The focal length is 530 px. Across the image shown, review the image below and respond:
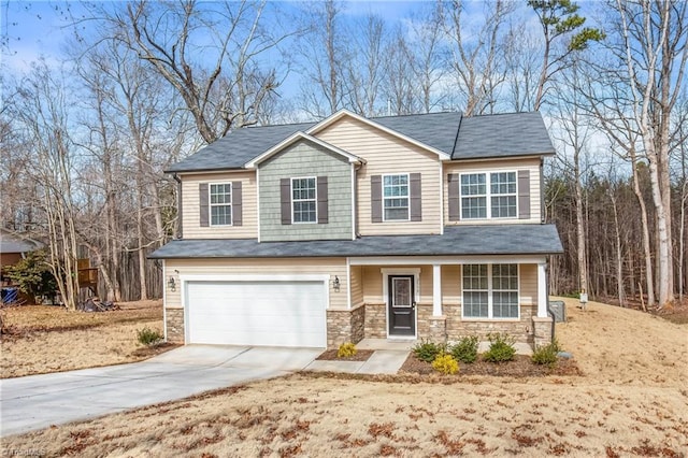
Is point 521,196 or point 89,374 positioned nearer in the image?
point 89,374

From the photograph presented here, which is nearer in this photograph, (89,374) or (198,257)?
(89,374)

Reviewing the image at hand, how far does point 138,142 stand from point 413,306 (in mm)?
22433

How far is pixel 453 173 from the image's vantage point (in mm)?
15875

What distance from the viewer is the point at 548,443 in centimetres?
702

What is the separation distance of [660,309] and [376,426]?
21.8 m

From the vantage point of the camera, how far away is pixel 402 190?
1594cm

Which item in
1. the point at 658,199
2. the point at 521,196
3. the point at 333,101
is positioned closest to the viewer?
the point at 521,196

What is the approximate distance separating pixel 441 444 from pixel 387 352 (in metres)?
7.25

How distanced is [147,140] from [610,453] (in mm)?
30948

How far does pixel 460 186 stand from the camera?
15.8 m

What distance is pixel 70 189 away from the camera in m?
27.8

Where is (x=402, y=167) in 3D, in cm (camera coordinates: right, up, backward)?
(176, 185, -1595)

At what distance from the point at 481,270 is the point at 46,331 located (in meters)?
15.0

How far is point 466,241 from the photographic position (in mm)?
14594

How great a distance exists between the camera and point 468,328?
1517cm

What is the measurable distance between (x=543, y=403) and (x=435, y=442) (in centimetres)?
291

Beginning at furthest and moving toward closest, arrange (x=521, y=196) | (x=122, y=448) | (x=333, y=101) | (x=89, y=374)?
(x=333, y=101) → (x=521, y=196) → (x=89, y=374) → (x=122, y=448)

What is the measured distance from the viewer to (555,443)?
7027mm

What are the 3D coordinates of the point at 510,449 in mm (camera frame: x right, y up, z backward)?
(2109, -2805, -6750)

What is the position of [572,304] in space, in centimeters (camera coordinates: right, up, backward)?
(980, -325, -2280)

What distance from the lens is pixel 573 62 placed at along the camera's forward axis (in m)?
29.4

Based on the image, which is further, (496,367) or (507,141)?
(507,141)
